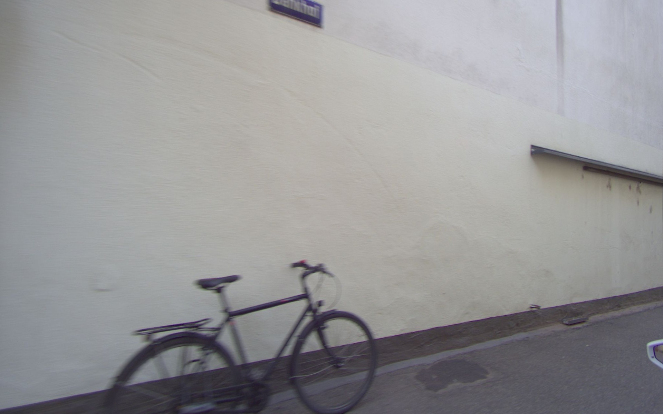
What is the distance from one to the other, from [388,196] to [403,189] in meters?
0.20

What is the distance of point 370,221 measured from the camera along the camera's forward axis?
10.4 feet

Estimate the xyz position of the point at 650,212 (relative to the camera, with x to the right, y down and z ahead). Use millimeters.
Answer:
(6145, 51, 6596)

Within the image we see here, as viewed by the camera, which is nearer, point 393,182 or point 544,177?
point 393,182

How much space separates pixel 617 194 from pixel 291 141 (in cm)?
602

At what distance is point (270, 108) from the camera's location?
2.66 metres

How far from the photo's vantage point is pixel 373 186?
3.19 metres

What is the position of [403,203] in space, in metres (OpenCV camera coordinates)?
(0.69, -0.06, 3.38)

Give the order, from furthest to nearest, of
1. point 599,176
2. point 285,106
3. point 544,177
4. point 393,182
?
1. point 599,176
2. point 544,177
3. point 393,182
4. point 285,106

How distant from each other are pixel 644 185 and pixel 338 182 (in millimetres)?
6729

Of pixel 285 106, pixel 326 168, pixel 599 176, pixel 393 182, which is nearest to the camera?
pixel 285 106

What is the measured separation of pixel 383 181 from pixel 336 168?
0.50 metres

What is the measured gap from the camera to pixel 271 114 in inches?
105

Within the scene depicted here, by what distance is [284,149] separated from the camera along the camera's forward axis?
2.74 m

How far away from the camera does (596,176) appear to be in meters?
5.41

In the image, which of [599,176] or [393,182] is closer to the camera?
[393,182]

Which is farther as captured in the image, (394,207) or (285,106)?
(394,207)

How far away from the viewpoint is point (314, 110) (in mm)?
2864

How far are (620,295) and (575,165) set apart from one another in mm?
2658

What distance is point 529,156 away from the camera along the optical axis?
450 centimetres

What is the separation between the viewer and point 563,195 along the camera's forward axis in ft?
16.2

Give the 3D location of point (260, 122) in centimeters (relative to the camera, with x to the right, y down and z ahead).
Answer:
(-57, -64, 262)

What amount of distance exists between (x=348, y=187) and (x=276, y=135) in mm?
790
